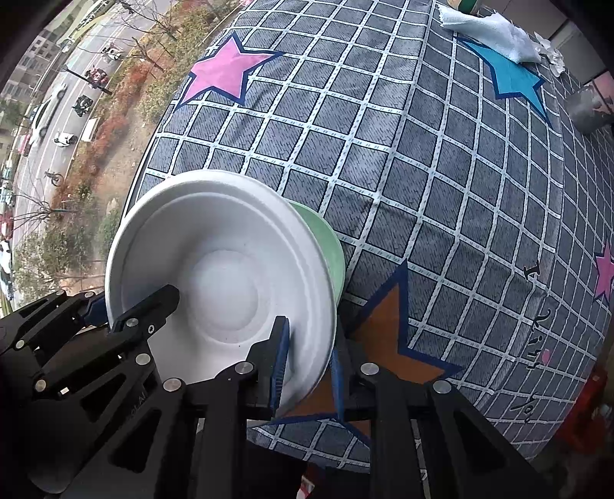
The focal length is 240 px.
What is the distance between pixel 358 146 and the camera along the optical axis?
18.0cm

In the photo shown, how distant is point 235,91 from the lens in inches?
7.21

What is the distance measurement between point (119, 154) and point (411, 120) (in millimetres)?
1103

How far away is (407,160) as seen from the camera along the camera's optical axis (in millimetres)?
173

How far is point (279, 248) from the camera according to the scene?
0.375 feet

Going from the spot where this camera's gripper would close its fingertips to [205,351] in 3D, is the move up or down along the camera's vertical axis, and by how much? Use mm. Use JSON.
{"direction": "down", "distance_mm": 22}

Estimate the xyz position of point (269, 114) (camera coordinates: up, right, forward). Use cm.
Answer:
(13.5, -3.7, 18.5)

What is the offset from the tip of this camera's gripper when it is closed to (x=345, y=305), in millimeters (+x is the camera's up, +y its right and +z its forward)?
(2, 28, 59)

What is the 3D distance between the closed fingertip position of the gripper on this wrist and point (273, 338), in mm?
35

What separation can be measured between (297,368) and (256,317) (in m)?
0.051

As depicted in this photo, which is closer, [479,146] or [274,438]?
[479,146]

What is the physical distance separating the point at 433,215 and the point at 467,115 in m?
0.121

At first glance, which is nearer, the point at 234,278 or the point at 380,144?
the point at 234,278

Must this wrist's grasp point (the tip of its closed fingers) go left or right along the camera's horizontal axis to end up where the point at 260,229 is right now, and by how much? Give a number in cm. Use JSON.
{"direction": "left", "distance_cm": 2.5}

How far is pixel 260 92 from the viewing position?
0.597 ft

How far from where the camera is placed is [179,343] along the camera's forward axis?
132mm

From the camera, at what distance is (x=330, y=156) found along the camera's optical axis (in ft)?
0.603

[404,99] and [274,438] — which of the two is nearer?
[404,99]

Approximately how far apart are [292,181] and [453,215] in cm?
14.1

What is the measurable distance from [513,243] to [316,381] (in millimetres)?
220

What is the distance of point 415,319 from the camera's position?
0.600 feet

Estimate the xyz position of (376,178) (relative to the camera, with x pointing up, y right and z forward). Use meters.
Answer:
(0.067, 0.054, 0.176)

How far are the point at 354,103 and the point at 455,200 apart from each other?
12.4 cm

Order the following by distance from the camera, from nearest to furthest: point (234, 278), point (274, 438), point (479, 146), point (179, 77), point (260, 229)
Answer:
point (260, 229), point (234, 278), point (479, 146), point (274, 438), point (179, 77)

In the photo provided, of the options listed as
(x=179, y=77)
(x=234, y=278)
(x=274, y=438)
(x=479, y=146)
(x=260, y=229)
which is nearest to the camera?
(x=260, y=229)

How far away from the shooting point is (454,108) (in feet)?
0.538

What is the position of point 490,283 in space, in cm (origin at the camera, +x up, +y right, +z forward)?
(-1.9, 16.8, 17.3)
